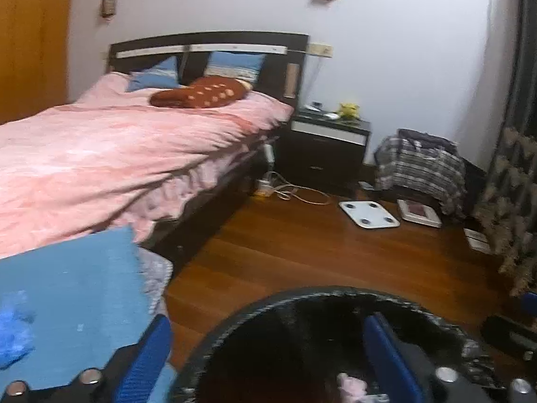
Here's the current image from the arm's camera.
Q: I need the width of the black nightstand.
A: 53.5 cm
Q: Please compute the straight-line distance between the black nightstand seen at x=318, y=154 and the pink cover seen at x=56, y=175.
A: 146.9 cm
Q: In this picture, how far from the camera is the black nightstand?
A: 172.0 cm
